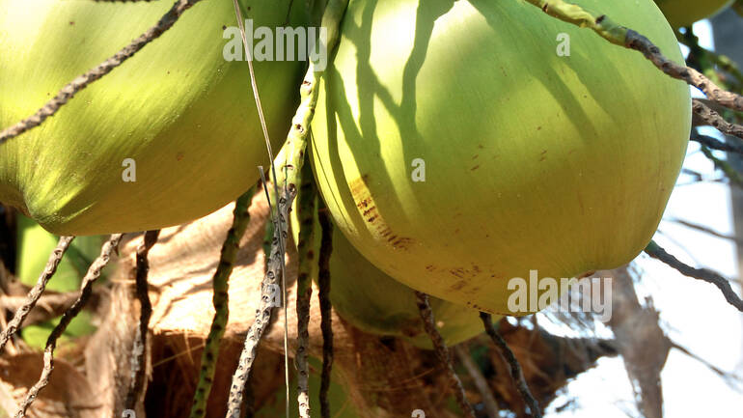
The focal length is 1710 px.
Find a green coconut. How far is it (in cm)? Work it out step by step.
Location: (498, 124)
Opposite edges: (318, 184), (680, 59)
Apparent size = √((680 − 318)² + (184 − 59)²) = 383 px
Real size ≈ 18.5 cm
Depth = focal length × real size / apparent size = 1710 × 18.5 / 383 = 82.6 cm
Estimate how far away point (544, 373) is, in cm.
133.6
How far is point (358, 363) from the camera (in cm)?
107.5
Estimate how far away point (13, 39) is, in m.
0.821
